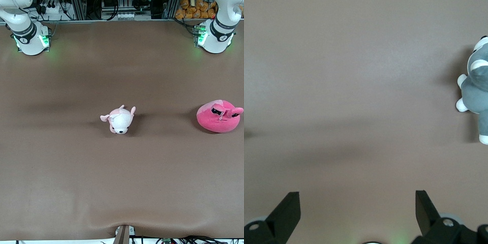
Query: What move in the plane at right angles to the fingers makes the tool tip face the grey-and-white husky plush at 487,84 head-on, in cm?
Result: right by 29.2 cm / up by 11.6 cm
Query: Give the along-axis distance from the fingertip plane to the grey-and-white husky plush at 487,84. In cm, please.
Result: 31.4 cm
